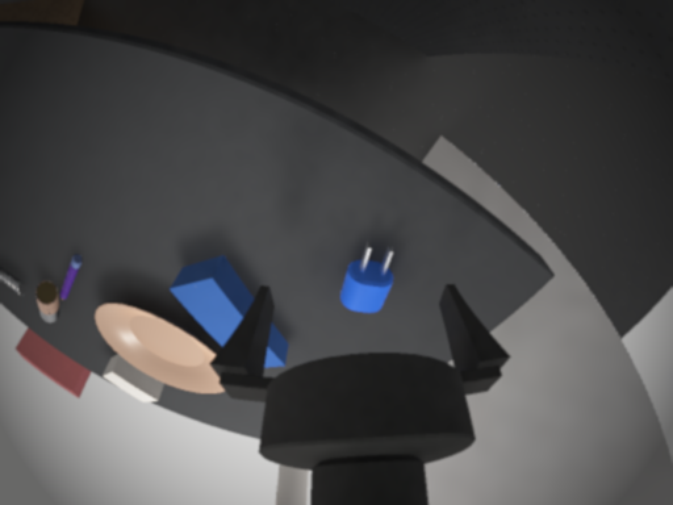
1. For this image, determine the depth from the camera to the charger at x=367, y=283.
15.6 cm.
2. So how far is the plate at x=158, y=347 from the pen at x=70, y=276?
12.8 cm.
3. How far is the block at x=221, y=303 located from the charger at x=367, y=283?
9.6 cm.
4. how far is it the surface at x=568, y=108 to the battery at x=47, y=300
168.7 cm.
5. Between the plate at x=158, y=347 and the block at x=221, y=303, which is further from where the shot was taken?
The plate.
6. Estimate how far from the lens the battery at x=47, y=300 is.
19.5 cm.
